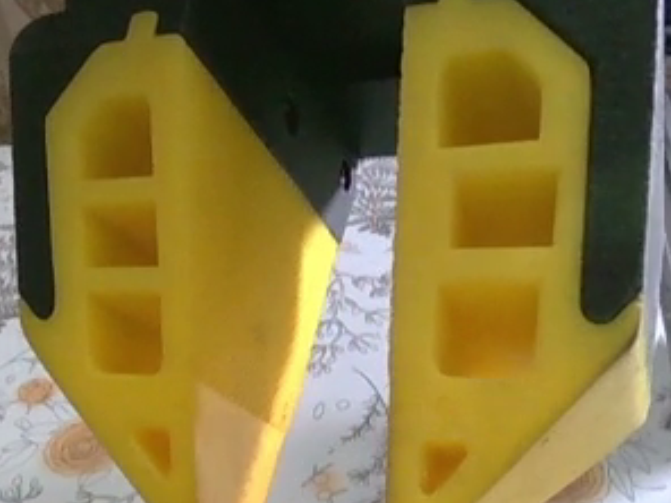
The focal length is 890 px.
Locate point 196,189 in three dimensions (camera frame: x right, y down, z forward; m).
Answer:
(-0.017, -0.007, 0.108)

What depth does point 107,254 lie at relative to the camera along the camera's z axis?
111mm

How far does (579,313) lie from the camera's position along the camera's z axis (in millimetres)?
88

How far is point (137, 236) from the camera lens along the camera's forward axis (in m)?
0.113

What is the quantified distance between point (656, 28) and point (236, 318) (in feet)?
0.195

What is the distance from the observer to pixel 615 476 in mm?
339

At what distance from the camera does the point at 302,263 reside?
0.138m

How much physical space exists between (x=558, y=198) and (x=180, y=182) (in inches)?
1.73

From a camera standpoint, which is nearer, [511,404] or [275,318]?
[511,404]

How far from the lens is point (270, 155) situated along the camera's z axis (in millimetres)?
129

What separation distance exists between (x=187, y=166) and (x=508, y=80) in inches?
1.51

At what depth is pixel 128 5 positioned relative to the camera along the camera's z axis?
11.4 centimetres

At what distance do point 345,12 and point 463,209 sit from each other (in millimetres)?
48

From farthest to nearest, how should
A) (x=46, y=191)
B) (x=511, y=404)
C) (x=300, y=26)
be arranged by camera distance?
(x=300, y=26) → (x=46, y=191) → (x=511, y=404)

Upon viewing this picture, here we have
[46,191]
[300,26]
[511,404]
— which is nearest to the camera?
[511,404]

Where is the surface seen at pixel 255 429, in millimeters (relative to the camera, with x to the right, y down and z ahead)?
(-11, 24, 117)

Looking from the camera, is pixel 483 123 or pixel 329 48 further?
pixel 329 48

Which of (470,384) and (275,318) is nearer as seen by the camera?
(470,384)

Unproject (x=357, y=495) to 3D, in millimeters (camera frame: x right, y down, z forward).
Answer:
(8, 97, 344)

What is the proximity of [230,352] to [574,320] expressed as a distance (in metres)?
0.045

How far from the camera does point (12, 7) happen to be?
0.726 m

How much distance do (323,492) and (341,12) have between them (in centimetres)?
25.2

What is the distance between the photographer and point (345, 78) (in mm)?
146
